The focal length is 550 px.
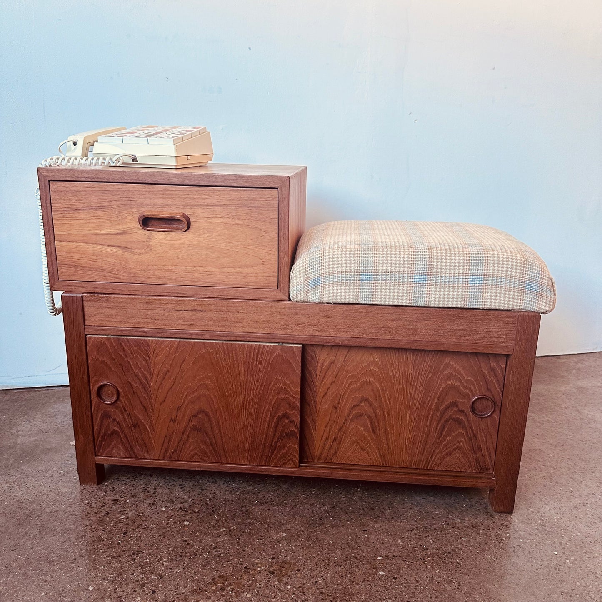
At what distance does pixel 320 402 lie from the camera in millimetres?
1087

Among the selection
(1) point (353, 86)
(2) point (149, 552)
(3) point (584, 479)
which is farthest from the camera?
(1) point (353, 86)

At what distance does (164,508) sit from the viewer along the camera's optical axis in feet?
3.60

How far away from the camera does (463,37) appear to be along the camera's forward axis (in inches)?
59.0

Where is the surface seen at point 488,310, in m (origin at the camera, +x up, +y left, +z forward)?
(-0.02, -0.34, 1.00)

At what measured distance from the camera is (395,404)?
42.2 inches

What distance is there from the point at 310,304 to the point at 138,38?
3.02 ft

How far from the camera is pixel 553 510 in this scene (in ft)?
3.67

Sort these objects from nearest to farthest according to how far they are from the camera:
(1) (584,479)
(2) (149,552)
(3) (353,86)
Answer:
1. (2) (149,552)
2. (1) (584,479)
3. (3) (353,86)

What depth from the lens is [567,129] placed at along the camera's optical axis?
5.38ft

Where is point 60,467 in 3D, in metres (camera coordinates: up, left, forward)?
(-0.38, 0.54, 1.25)

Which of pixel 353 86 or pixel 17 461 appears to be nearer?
pixel 17 461

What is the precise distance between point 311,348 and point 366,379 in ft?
0.40

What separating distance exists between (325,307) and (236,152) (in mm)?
697

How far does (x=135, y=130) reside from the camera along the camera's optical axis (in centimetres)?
118

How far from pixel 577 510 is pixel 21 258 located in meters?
1.51

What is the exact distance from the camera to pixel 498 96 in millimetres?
1569

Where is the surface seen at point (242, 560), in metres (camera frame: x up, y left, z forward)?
(-0.45, 0.10, 0.96)

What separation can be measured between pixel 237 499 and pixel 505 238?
75 centimetres

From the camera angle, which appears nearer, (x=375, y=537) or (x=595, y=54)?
(x=375, y=537)

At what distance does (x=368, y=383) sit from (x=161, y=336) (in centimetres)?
41

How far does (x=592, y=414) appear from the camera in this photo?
4.97ft

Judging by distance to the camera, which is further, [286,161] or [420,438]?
[286,161]
